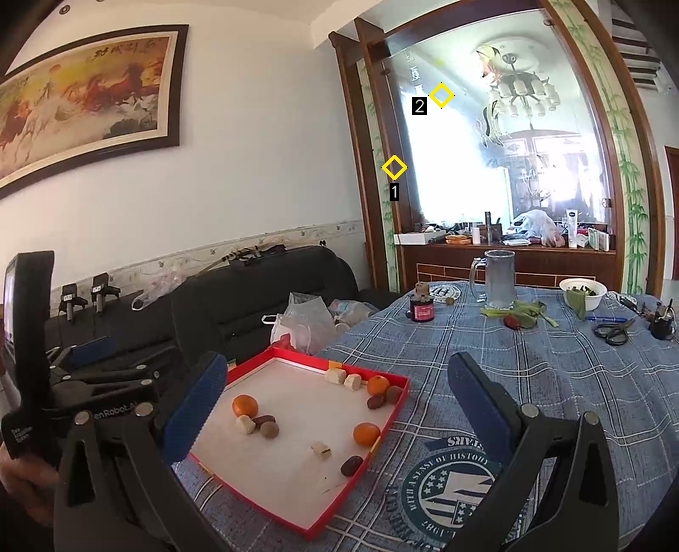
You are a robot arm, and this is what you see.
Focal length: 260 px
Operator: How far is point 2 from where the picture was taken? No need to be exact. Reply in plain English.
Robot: Point 2 has a depth from the camera of 45 inches.
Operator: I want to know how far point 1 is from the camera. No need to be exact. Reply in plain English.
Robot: Point 1 has a depth from the camera of 57 inches.
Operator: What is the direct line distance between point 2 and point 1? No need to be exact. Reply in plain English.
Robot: The estimated distance from point 1 to point 2 is 22 inches.
